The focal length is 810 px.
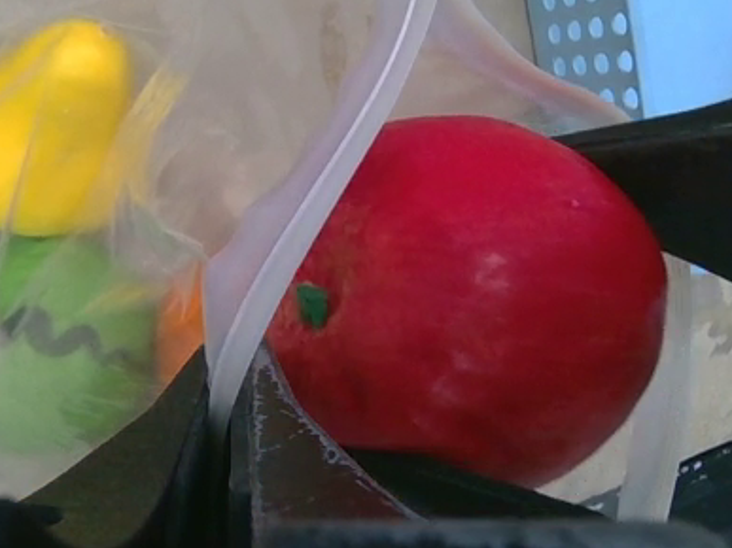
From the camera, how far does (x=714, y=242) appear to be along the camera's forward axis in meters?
0.171

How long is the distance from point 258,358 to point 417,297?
0.027 m

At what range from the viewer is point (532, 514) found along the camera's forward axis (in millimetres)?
115

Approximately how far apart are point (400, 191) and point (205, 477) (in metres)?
0.060

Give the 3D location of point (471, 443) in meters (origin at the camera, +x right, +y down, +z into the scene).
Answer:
(0.016, 0.027, 0.134)

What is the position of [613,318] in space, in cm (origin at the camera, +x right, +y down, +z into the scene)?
(3.9, 0.7, 13.6)

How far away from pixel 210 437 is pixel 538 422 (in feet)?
0.183

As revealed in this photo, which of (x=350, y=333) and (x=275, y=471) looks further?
(x=350, y=333)

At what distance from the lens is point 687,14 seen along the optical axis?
41.4 centimetres

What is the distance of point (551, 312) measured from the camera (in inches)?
5.18

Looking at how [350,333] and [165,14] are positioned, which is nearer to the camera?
[350,333]

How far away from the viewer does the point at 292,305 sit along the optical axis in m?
0.141

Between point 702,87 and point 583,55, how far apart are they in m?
0.105

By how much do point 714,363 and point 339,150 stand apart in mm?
398

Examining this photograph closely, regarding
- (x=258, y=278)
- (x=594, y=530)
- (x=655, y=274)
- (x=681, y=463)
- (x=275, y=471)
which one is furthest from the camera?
(x=681, y=463)

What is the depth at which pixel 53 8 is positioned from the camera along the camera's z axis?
0.307m

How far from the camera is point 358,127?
0.400ft

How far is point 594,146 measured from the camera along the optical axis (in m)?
0.163

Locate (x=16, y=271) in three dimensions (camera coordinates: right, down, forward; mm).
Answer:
(-122, -1, 273)

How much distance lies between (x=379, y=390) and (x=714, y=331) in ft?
1.232

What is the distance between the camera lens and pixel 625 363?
0.456ft

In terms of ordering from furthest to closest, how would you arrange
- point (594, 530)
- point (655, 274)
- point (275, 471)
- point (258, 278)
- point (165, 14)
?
point (165, 14)
point (655, 274)
point (258, 278)
point (275, 471)
point (594, 530)

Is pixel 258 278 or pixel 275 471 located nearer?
pixel 275 471
